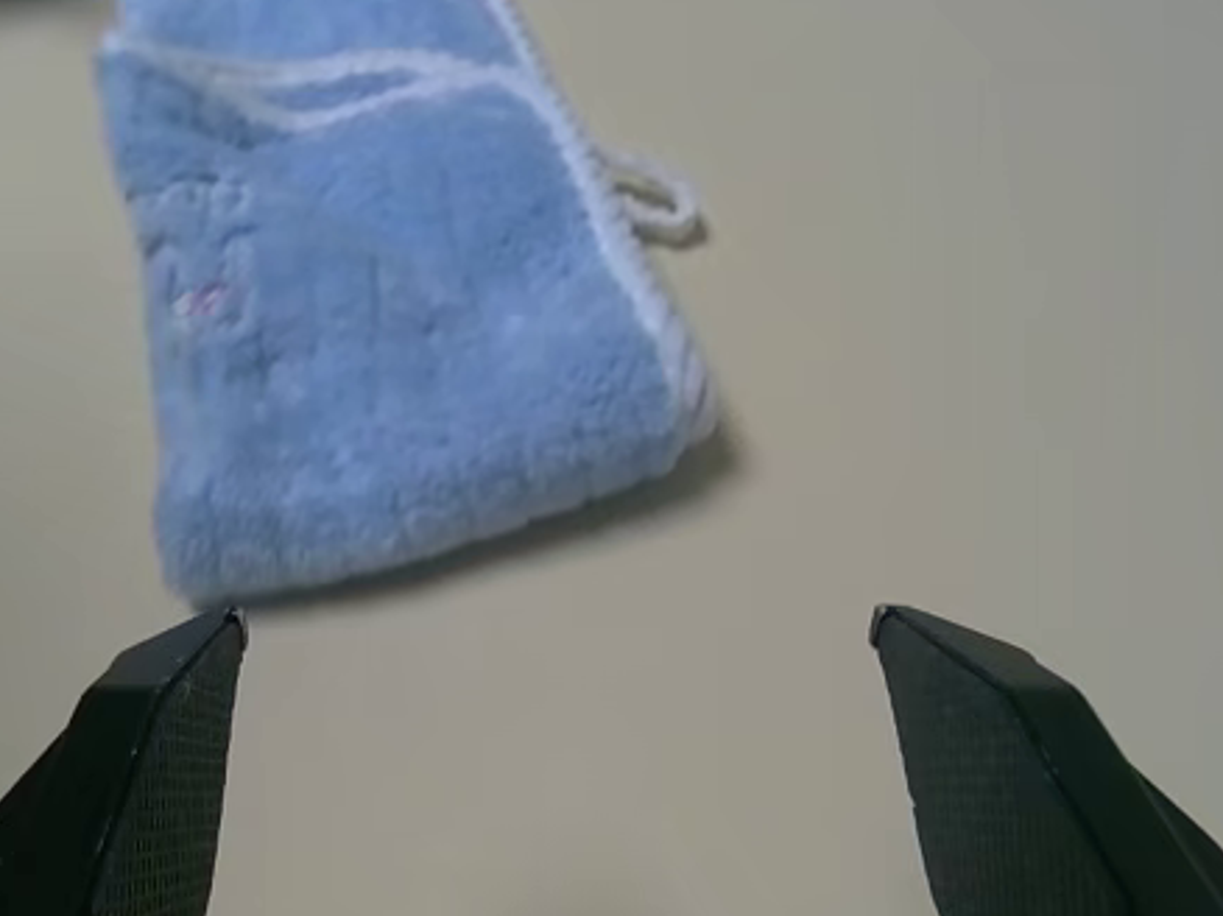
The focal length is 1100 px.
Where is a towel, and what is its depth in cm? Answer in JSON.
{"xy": [417, 339], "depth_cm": 26.0}
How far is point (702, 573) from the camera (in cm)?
24.5
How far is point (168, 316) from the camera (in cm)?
26.5
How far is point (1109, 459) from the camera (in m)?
0.234
